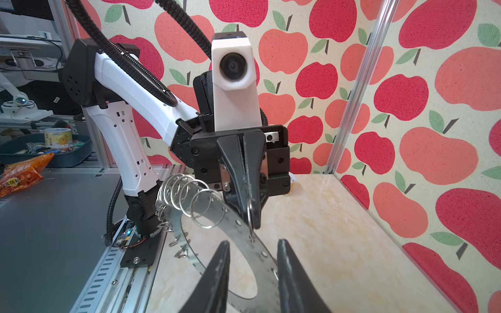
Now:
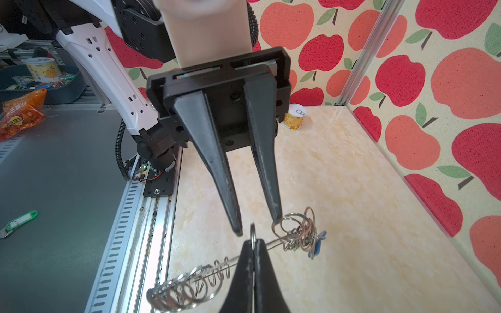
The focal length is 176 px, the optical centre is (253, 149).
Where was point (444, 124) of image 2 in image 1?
[422, 190]
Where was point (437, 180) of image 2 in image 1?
[435, 249]
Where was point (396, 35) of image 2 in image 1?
[363, 117]
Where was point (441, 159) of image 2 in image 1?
[431, 225]
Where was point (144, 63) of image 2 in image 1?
[151, 134]
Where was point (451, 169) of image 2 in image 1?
[443, 235]
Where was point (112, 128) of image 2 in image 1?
[106, 192]
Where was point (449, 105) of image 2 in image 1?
[421, 172]
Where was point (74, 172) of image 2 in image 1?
[51, 237]
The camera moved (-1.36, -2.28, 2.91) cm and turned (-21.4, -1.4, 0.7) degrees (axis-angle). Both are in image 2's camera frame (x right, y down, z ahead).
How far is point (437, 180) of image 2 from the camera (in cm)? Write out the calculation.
Match in image 1: (435, 249)
Lens distortion: small, but non-square pixels can throw off triangulation
Depth by eye ≈ 51.8 cm
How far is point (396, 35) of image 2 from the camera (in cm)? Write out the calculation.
Match in image 1: (363, 117)
Lens distortion: small, but non-square pixels can throw off triangulation
Depth by eye ≈ 61.2 cm
